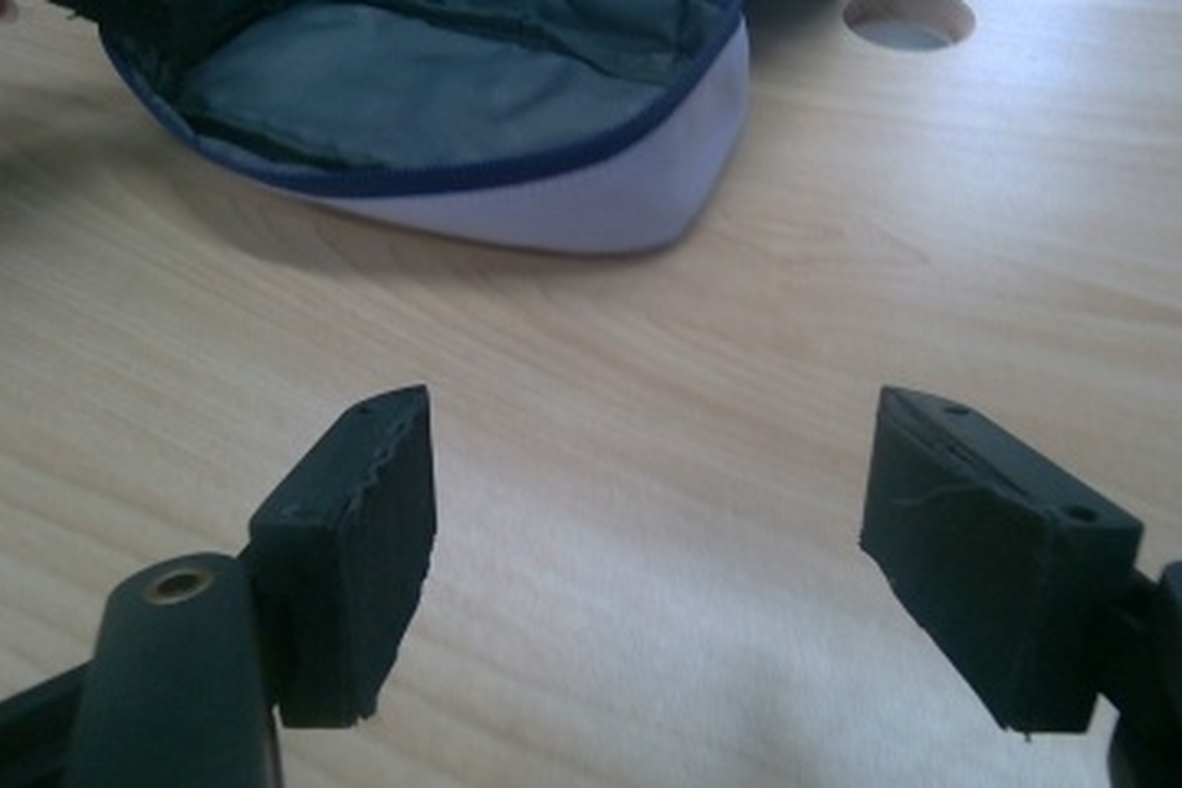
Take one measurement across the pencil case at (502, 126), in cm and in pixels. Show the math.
Actual size ≈ 18.1 cm
Opposite edges: (165, 126), (740, 126)
Apparent size = 740 - 165 = 575 px
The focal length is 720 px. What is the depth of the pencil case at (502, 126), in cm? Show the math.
Distance = focal length × actual size / apparent size = 720 × 18.1 / 575 = 22.7 cm
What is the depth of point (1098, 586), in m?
0.067
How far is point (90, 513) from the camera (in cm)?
17.9
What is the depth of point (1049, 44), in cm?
26.4
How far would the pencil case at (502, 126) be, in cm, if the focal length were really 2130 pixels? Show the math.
Distance = focal length × actual size / apparent size = 2130 × 18.1 / 575 = 67.0 cm
